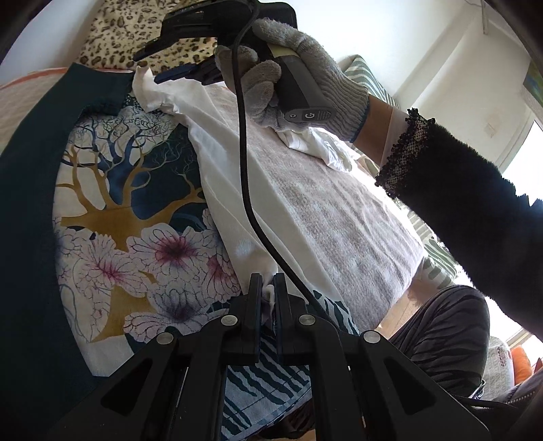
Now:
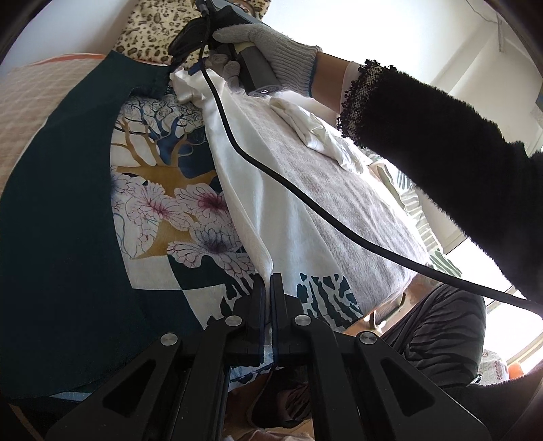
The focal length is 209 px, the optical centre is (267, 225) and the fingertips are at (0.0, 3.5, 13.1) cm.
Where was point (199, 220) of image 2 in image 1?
[157, 280]
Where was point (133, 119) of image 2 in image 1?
[83, 147]
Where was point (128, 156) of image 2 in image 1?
[74, 201]
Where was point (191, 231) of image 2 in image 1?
[149, 296]
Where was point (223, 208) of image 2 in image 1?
[187, 254]
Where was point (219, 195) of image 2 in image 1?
[182, 236]
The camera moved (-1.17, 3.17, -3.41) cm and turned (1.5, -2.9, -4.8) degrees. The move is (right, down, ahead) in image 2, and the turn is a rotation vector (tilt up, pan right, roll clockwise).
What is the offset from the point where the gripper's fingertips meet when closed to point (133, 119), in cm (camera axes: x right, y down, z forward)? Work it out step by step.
Same point in image 1: (83, 147)
Lens distortion: too large to triangulate
Depth by eye ≈ 16.8 cm
Right of the camera ≈ -14.3 cm
Down from the camera ≈ -11.3 cm
From the fingertips = (right, down, depth) - fingertips = (-14.3, -11.3, 16.8) - (0.0, 3.5, 13.1) = (-14.3, -14.8, 3.7) cm
Between the fingers? no
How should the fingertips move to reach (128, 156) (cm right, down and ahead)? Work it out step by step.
Same point in image 1: (74, 201)
Lens distortion: too large to triangulate
Depth by eye ≈ 13.7 cm
Right of the camera ≈ -11.4 cm
Down from the camera ≈ -5.6 cm
From the fingertips = (right, down, depth) - fingertips = (-11.4, -5.6, 13.7) - (0.0, 3.5, 13.1) = (-11.4, -9.1, 0.6) cm
Between the fingers? no
